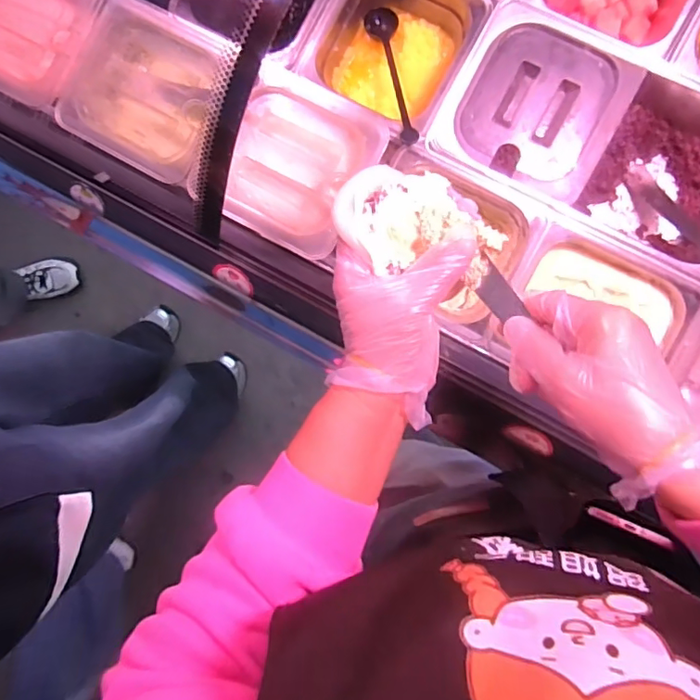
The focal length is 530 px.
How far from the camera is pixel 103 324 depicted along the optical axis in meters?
1.527

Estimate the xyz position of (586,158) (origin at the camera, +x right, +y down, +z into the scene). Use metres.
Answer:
(0.237, -0.196, 0.510)

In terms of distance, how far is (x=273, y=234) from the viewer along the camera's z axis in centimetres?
54.7

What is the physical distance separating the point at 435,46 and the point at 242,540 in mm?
545

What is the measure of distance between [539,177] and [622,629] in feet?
1.303

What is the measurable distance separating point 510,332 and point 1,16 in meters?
0.686

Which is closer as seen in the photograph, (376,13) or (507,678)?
(507,678)

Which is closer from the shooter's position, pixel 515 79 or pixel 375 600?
pixel 375 600

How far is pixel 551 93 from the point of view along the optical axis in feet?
1.673

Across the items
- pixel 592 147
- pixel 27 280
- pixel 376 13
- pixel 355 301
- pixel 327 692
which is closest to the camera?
pixel 327 692

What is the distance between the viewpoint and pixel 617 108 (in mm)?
498

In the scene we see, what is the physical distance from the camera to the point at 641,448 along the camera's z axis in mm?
296

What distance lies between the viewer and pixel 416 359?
1.185 ft

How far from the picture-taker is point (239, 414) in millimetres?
1511

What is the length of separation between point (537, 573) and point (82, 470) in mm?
574

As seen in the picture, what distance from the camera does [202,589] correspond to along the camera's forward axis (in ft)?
1.181

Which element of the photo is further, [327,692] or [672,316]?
[672,316]

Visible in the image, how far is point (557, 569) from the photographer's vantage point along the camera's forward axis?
319 millimetres

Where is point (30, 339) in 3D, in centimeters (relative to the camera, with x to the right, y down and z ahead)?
(-54.8, -2.7, 91.1)

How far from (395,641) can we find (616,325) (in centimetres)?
20.1

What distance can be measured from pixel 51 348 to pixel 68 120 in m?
0.523

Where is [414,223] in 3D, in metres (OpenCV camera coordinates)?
(0.046, -0.093, 0.369)

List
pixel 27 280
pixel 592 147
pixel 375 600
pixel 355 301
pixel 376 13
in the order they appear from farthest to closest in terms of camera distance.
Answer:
pixel 27 280 → pixel 376 13 → pixel 592 147 → pixel 355 301 → pixel 375 600
